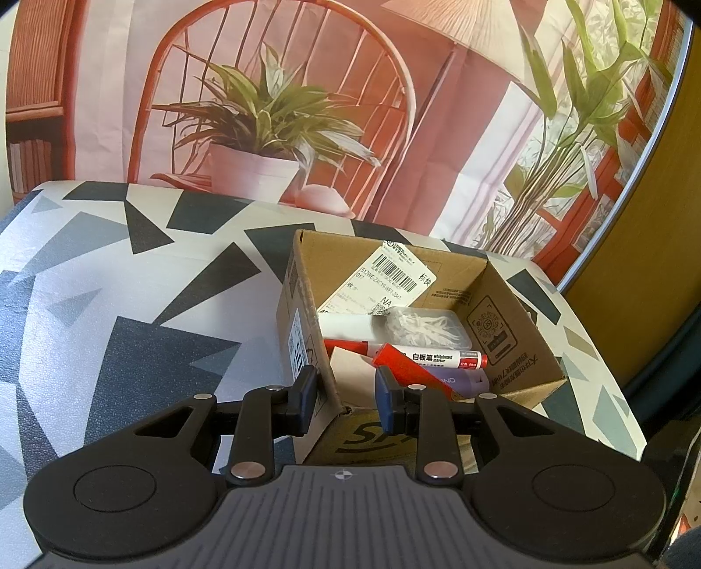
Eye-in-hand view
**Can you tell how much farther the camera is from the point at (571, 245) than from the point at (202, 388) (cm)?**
37.8 centimeters

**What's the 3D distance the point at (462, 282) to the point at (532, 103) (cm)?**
36.6 centimeters

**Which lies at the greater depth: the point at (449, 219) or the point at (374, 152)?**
the point at (449, 219)

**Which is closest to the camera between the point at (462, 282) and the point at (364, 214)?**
the point at (462, 282)

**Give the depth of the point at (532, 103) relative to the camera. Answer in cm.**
40.3 centimeters

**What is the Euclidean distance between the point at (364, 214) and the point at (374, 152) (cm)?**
11.5 centimeters

